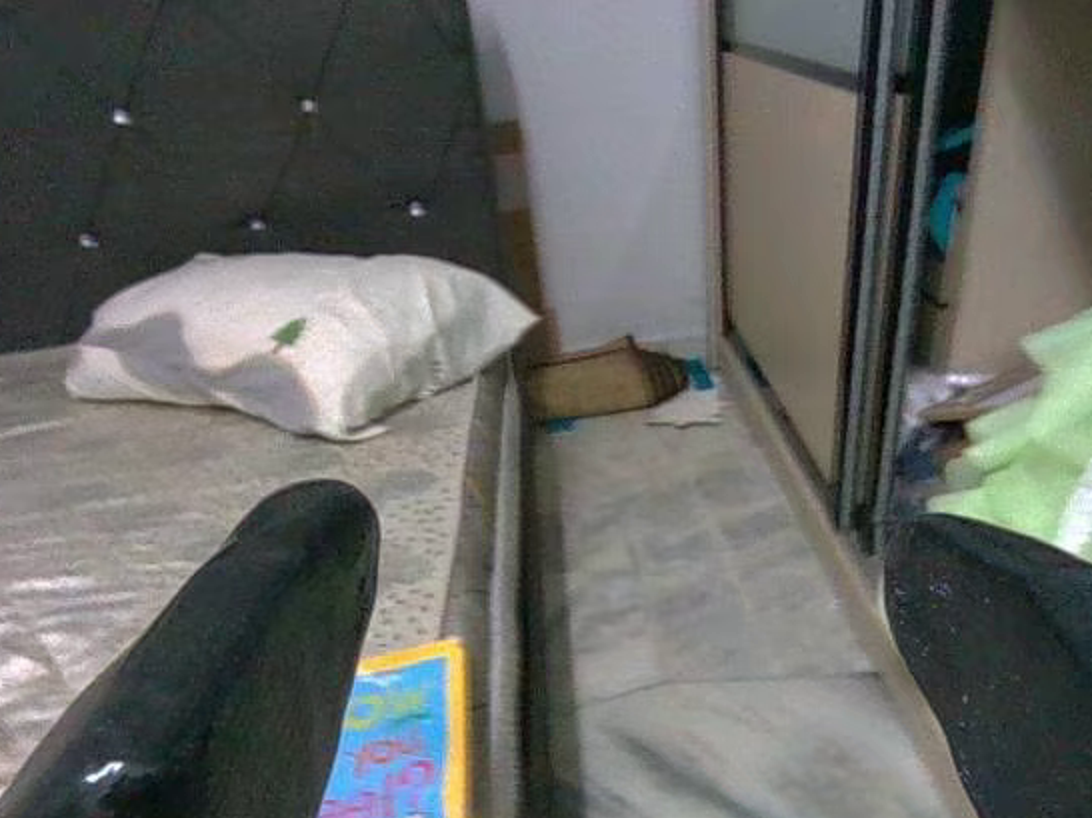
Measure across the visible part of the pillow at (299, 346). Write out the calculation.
Actual size ≈ 63.2 cm
Endpoints: (79, 342), (505, 350)
Size in pixels = √((505 − 79)² + (350 − 342)²) = 426 px
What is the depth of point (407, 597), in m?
0.745
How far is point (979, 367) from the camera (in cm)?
113.0
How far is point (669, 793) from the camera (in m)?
1.002
